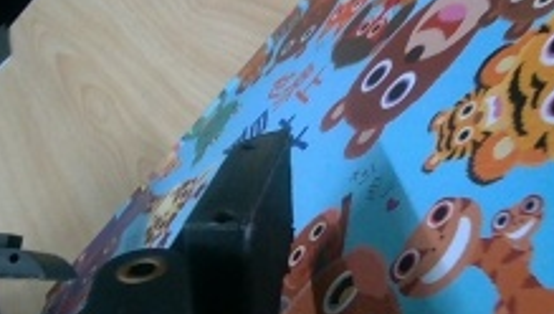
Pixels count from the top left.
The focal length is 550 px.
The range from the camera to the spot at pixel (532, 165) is 74 mm.
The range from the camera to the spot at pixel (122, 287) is 72 mm.
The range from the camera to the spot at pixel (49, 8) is 479 mm.
